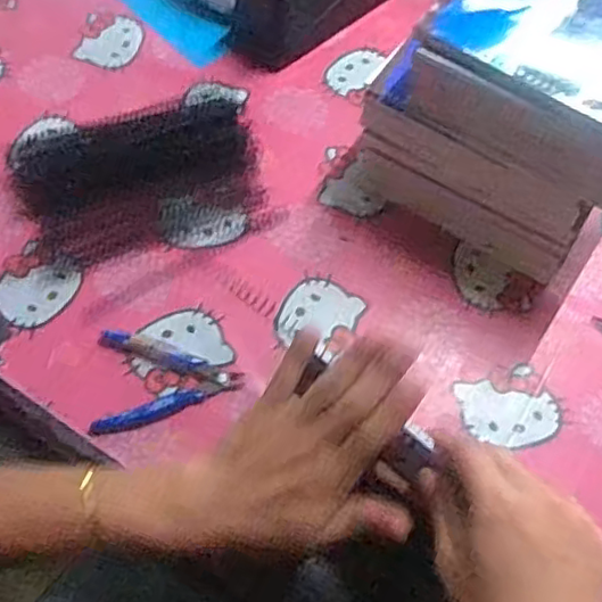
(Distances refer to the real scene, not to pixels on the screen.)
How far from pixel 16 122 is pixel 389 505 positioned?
53.4 cm

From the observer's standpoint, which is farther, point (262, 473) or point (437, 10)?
point (437, 10)

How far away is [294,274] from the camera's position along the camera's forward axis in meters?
0.636

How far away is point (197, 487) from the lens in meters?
0.425

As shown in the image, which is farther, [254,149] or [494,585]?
[254,149]

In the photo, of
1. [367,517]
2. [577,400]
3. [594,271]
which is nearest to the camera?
[367,517]

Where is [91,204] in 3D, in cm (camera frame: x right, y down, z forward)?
(-19.4, -9.0, 64.1)

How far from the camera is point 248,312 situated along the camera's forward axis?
61.2 centimetres

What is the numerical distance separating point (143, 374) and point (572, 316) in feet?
1.250

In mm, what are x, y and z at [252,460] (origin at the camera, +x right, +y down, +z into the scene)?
(-30, 98, 424)

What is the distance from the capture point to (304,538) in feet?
1.370

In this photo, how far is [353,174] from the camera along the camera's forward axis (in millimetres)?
694

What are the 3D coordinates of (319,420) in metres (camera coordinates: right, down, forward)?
(0.011, 0.071, 0.414)

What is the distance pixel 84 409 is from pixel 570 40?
47.0cm

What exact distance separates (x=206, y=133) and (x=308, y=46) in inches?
6.76

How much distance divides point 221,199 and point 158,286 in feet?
0.355

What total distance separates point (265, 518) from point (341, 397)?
87mm

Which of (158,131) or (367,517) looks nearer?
(367,517)

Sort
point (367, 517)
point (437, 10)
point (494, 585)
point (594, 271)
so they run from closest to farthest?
1. point (494, 585)
2. point (367, 517)
3. point (437, 10)
4. point (594, 271)

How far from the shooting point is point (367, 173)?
69.5 cm

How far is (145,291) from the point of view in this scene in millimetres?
612

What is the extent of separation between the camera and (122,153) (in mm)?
661

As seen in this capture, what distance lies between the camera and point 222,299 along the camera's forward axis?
0.614 m
